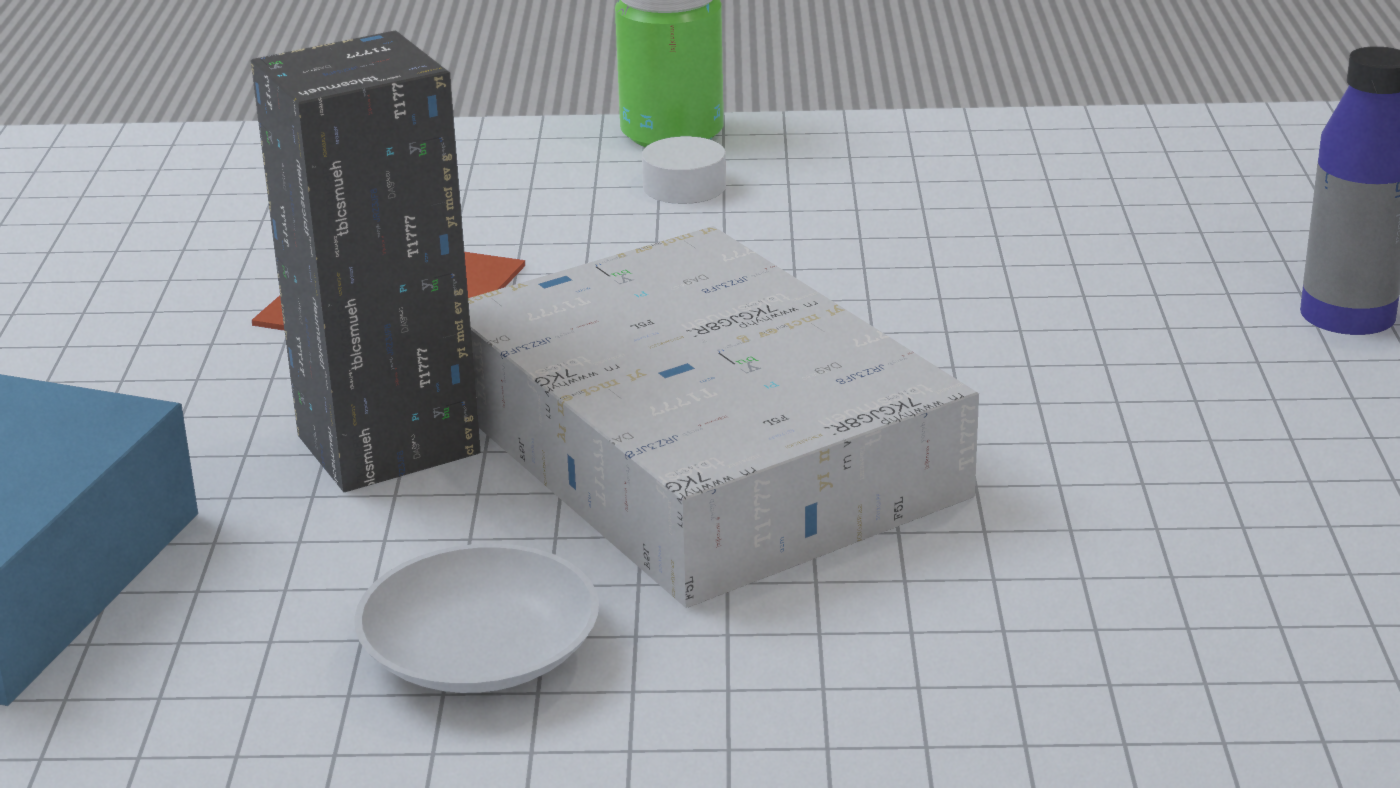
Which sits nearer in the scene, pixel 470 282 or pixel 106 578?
pixel 106 578

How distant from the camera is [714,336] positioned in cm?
104.3

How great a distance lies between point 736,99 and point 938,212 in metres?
2.508

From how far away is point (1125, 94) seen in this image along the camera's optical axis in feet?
12.280

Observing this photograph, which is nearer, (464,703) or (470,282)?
(464,703)

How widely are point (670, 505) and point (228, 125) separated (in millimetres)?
604

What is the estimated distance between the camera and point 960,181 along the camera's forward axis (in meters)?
1.321

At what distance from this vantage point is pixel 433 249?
3.287 feet

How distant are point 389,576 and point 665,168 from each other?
0.425 metres

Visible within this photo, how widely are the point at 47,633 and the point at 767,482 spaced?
29.8 cm

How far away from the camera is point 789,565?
0.970 m

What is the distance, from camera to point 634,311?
41.98 inches

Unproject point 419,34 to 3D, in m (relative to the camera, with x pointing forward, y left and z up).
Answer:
(4.064, 0.502, 0.643)

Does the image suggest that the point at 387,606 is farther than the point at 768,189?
No

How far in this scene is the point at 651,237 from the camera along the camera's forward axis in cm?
126.4

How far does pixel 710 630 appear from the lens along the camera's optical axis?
3.063ft

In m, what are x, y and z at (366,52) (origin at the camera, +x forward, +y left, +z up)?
(0.990, 0.145, 0.149)
